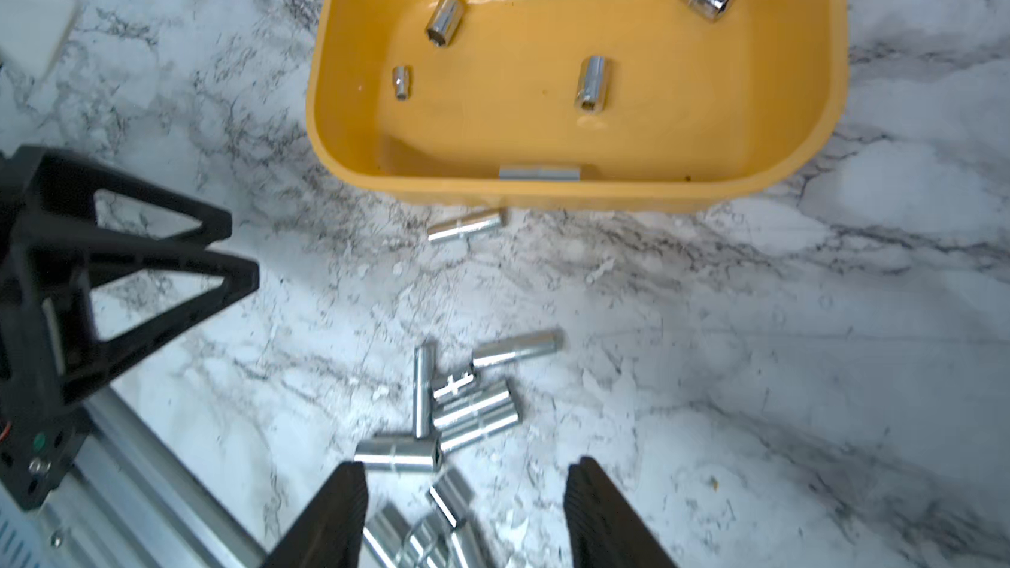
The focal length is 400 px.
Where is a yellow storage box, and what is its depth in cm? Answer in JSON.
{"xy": [811, 95], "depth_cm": 16.4}
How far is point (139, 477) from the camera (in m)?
0.28
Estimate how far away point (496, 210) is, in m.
0.24
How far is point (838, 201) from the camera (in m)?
0.21
